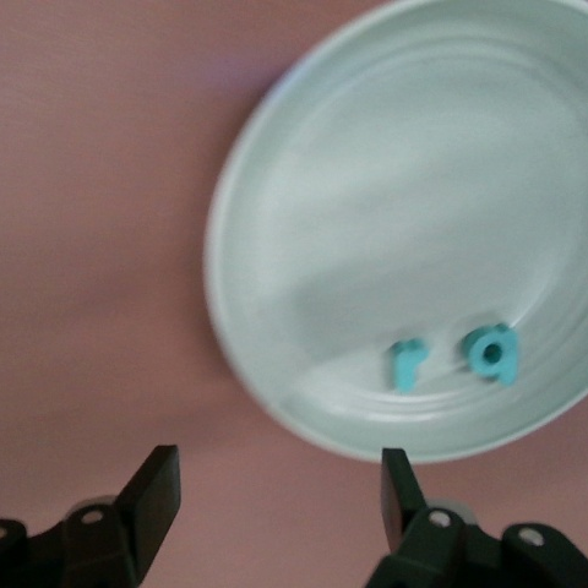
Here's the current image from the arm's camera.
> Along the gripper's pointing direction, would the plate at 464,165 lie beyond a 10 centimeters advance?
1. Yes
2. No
2. No
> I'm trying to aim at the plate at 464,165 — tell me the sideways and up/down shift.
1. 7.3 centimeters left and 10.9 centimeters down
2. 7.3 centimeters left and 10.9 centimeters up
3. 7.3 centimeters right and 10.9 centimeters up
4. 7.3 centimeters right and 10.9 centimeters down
3. 7.3 centimeters right and 10.9 centimeters up
